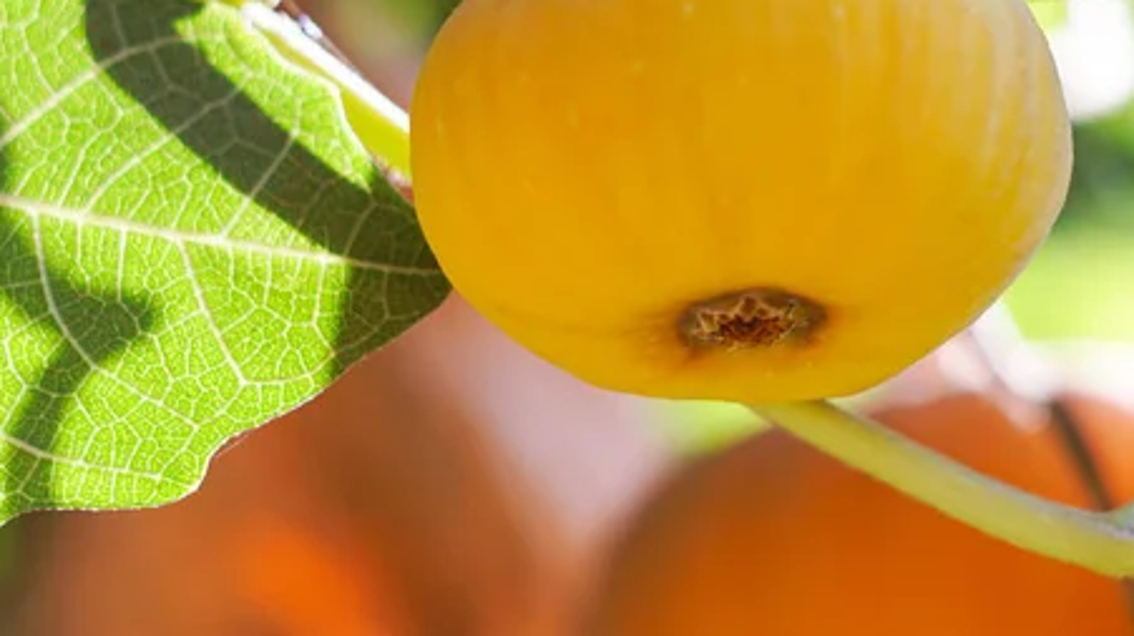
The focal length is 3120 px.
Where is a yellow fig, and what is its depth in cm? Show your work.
Pixel: (743, 139)
Endpoints: (416, 169), (1064, 109)
Apparent span = sqrt((1064 - 416)^2 + (169 - 109)^2) = 651 px
Physical span ≈ 4.8 cm
Depth = focal length * physical span / apparent span = 3120 * 4.8 / 651 = 23.0 cm
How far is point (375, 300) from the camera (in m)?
0.267
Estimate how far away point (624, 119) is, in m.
0.225
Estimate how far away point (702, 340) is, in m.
0.243
